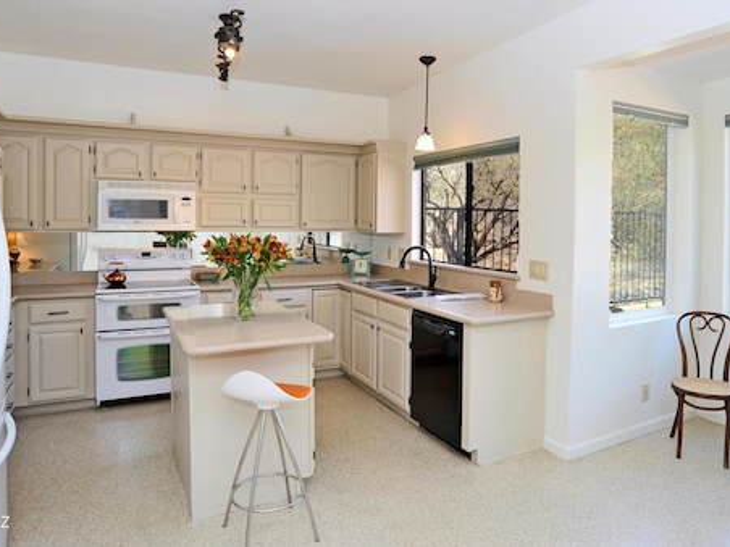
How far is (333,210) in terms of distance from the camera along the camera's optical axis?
528 centimetres

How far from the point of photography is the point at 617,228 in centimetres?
357

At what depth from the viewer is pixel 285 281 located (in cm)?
510

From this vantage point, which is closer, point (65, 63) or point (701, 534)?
point (701, 534)

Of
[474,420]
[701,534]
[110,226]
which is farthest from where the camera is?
[110,226]

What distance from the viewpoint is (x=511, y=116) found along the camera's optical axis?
12.1 ft

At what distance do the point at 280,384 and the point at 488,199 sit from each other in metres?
2.30

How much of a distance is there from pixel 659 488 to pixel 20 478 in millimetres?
3355

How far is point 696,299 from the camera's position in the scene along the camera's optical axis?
384cm

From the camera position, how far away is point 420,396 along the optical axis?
3.67 meters

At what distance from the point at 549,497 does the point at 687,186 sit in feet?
7.71

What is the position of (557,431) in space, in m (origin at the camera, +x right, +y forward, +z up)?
(1.15, 3.31, -0.94)

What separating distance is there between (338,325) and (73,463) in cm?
223

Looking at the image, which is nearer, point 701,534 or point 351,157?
point 701,534

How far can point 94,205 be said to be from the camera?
450 cm

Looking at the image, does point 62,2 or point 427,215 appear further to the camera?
point 427,215

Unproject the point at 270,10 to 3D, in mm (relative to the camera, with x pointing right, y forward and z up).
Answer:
(-536, 3336, 1513)

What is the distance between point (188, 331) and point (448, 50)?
2.55m

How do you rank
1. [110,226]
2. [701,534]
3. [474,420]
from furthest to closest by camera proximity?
[110,226]
[474,420]
[701,534]

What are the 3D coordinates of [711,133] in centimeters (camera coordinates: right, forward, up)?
(238, 372, 97)

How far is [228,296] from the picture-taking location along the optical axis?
4682mm

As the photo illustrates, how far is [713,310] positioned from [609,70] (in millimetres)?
1836

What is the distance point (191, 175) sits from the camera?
4777 millimetres
